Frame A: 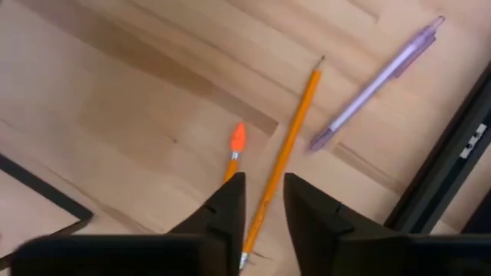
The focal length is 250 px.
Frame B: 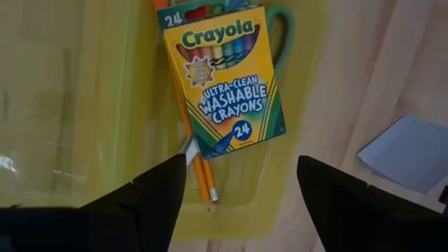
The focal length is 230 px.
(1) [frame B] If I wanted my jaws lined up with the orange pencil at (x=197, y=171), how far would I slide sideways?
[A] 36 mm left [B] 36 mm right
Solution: A
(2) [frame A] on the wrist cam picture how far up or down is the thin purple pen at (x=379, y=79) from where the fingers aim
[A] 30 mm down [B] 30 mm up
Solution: B
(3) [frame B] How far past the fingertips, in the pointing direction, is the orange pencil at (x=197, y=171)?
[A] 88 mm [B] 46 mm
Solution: A
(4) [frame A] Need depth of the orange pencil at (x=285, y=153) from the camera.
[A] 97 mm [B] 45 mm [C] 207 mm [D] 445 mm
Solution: C
